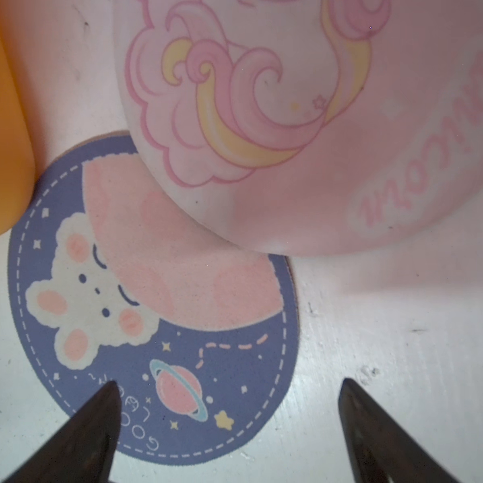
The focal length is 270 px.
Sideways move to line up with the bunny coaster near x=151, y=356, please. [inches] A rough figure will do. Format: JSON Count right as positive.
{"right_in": -2}
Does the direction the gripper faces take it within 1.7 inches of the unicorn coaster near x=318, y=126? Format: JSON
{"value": false}
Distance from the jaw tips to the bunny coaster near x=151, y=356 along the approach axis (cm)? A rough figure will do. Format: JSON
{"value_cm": 5}
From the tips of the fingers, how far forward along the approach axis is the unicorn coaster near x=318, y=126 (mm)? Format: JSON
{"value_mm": 61}
